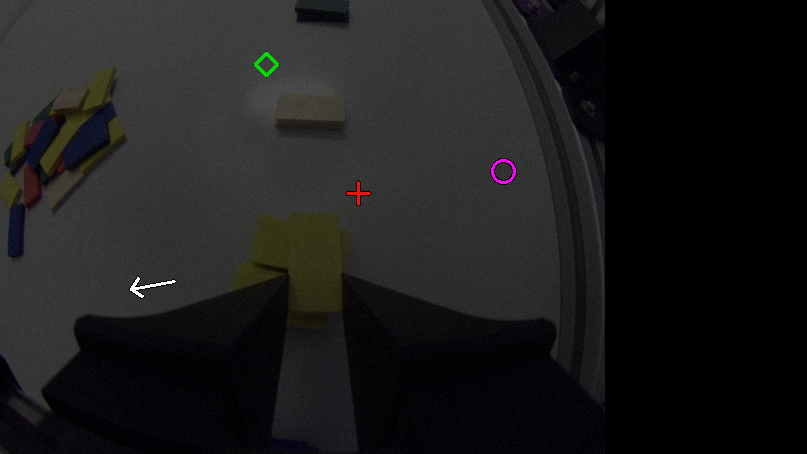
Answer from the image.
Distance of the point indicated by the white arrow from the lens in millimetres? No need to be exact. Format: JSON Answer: {"answer_mm": 147}
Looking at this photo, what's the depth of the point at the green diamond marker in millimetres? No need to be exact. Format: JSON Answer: {"answer_mm": 181}
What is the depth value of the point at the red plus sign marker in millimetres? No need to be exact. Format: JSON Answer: {"answer_mm": 157}
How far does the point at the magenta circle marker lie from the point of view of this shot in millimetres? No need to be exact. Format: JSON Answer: {"answer_mm": 157}
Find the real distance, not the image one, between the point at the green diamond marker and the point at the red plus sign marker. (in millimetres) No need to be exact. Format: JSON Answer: {"answer_mm": 111}
